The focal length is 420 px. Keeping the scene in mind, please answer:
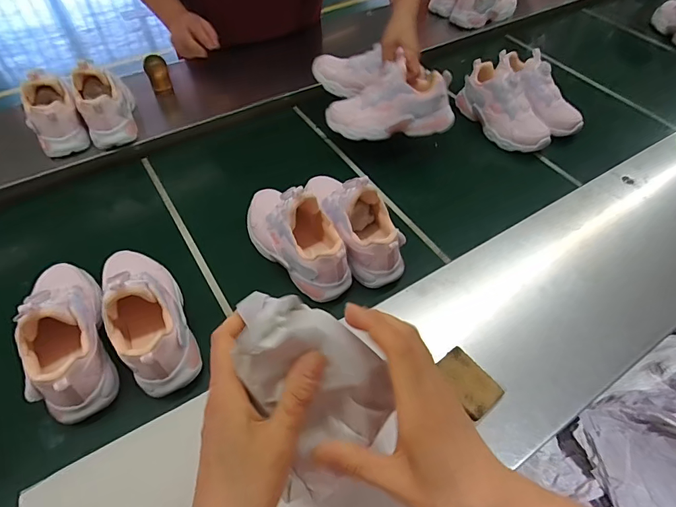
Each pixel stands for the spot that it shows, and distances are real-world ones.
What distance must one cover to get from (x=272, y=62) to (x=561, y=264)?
2.374ft

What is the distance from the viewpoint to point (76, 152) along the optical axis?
0.717m

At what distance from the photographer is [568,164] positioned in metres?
0.789

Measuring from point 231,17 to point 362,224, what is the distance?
0.583m

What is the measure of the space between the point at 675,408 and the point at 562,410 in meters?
0.362

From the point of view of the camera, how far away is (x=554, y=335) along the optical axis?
0.531 m

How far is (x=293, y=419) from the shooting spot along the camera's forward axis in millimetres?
243

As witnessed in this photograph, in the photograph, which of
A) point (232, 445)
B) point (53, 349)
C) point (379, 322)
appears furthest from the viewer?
point (53, 349)

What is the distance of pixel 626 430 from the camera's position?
707 millimetres

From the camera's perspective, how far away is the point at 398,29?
2.303ft

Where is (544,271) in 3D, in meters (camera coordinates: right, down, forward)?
(0.288, 0.025, 0.582)

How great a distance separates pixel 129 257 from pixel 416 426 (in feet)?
1.569

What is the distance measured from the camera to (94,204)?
0.837 metres

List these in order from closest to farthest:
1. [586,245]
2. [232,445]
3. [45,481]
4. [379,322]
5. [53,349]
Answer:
[232,445], [379,322], [45,481], [53,349], [586,245]

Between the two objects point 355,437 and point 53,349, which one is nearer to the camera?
point 355,437

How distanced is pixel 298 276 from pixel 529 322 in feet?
1.020

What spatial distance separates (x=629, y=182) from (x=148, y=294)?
768 millimetres

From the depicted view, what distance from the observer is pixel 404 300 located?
554 mm

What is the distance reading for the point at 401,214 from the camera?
0.681 m

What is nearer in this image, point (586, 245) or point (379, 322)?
point (379, 322)

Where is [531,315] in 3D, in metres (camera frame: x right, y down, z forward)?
(0.254, 0.082, 0.549)

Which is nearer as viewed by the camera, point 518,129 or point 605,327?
point 605,327

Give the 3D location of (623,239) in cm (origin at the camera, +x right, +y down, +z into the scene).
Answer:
(42.3, -2.1, 62.0)
